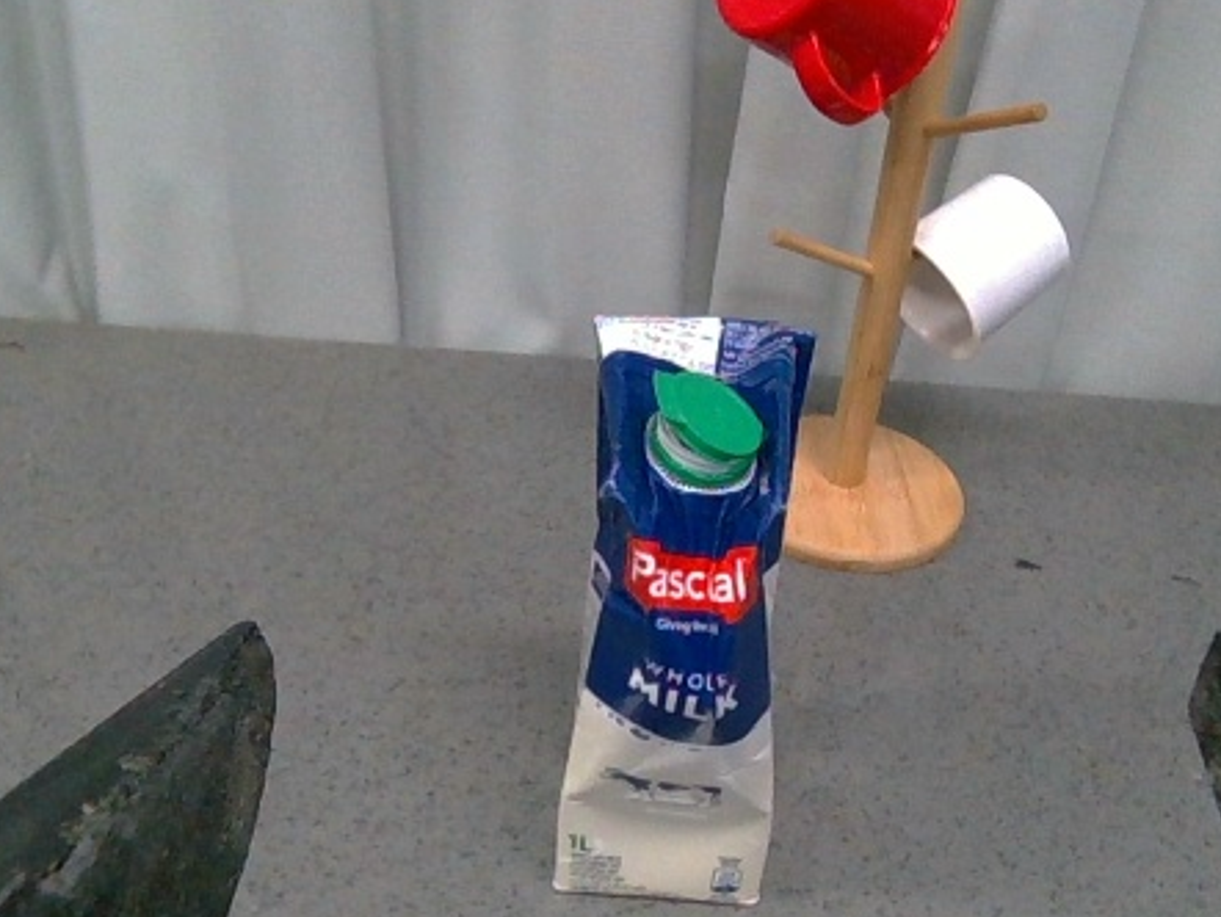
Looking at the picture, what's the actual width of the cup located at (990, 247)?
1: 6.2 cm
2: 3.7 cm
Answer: 1: 6.2 cm
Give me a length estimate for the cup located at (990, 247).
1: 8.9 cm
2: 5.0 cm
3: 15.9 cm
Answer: 1: 8.9 cm
